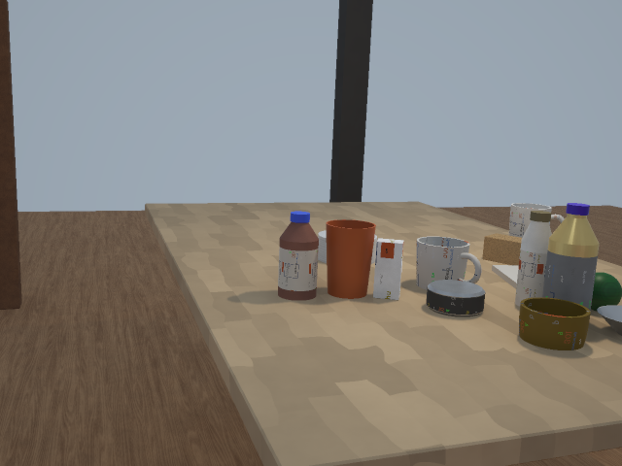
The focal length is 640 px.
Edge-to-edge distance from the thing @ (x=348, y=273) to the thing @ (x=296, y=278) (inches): 0.6 inches
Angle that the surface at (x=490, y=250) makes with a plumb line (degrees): 0 degrees
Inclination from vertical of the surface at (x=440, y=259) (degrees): 3 degrees
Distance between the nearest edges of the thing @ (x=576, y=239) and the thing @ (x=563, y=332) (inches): 0.8 inches
